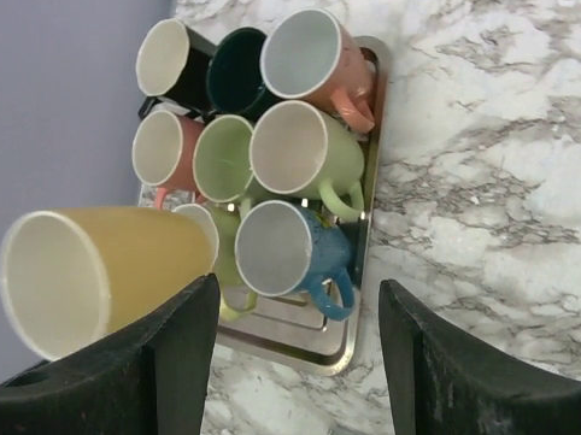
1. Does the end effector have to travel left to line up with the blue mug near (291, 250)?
yes
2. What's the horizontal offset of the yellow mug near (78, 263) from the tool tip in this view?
Estimate: 138 mm left.
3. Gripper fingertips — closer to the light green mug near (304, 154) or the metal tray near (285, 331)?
The light green mug sits closer.
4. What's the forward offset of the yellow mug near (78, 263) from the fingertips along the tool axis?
Still 89 mm.
